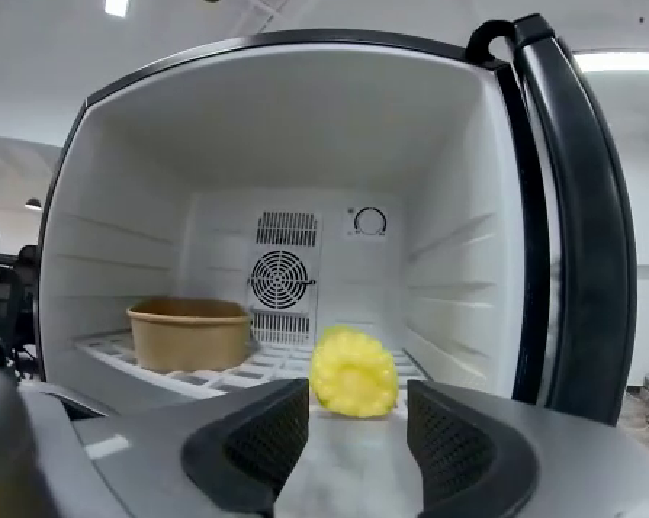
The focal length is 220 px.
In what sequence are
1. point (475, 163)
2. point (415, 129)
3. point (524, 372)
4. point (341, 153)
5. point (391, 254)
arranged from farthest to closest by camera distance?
point (391, 254), point (341, 153), point (415, 129), point (475, 163), point (524, 372)

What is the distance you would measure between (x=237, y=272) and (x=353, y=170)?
0.729 ft

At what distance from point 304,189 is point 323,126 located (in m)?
0.136

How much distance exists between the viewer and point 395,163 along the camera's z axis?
23.2cm

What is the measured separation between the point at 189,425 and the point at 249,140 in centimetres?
25.5

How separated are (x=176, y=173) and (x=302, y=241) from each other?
0.220 m

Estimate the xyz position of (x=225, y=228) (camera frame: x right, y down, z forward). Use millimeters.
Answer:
(-156, -48, 339)

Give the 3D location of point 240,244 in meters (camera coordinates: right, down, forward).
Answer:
(-0.130, -0.022, 0.334)

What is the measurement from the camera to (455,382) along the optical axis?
123mm

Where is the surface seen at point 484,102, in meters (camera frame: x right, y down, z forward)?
(0.105, -0.110, 0.108)

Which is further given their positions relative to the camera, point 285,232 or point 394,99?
point 285,232

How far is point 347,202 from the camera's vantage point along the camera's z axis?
0.320m

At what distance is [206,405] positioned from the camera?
70mm

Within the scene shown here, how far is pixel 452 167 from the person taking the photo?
156mm

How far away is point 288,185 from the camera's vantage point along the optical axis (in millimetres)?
324

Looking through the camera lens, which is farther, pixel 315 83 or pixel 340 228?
pixel 340 228

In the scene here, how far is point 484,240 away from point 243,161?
0.284m

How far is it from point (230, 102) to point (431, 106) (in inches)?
6.89

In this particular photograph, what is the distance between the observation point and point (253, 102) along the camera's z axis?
0.173 m

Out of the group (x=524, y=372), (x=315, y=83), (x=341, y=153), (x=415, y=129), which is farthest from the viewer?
(x=341, y=153)

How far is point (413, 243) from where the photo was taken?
258 millimetres

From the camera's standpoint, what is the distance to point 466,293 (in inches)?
4.97

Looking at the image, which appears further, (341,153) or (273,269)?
(273,269)
